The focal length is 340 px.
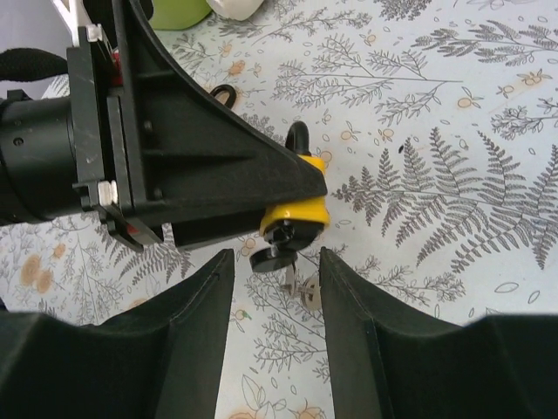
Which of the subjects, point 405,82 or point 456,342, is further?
point 405,82

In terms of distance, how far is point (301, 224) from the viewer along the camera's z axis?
0.507ft

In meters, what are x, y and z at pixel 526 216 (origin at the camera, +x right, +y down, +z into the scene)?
(0.150, 0.002, 0.206)

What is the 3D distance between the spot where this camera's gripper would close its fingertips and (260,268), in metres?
0.014

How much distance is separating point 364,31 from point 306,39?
2.32 inches

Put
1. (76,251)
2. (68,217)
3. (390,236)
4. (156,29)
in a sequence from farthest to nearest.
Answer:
(156,29) > (68,217) > (76,251) > (390,236)

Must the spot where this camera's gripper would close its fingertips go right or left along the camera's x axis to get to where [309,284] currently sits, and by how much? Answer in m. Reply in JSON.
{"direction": "right", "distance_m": 0.023}

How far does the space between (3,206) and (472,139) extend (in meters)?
0.272

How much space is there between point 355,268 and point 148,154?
16.6 cm

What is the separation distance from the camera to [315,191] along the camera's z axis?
154 mm

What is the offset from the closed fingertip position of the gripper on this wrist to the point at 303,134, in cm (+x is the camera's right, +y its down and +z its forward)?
(1.4, -5.9, 2.7)

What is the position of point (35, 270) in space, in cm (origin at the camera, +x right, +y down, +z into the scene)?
(-30.6, 7.1, 42.5)

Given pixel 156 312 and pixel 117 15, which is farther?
pixel 117 15

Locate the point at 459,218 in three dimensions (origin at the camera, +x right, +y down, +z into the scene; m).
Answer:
(0.117, 0.003, 0.222)

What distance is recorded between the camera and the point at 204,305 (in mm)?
91

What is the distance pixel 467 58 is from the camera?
25.4 centimetres

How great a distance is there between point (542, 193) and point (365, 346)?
0.660ft

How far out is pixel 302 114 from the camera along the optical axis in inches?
12.16

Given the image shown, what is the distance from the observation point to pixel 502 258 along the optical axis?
20.4 centimetres

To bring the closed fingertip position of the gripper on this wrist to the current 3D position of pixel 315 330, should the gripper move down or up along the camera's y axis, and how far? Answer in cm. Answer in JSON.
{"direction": "down", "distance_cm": 6.4}

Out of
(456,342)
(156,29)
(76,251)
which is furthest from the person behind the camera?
(156,29)

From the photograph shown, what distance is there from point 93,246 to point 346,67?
32.8 cm

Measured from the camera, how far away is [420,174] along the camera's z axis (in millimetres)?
243

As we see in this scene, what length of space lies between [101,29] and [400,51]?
23.0 cm

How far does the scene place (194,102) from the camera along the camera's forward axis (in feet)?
0.499

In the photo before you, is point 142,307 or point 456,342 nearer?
point 456,342

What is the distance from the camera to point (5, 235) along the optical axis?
486mm
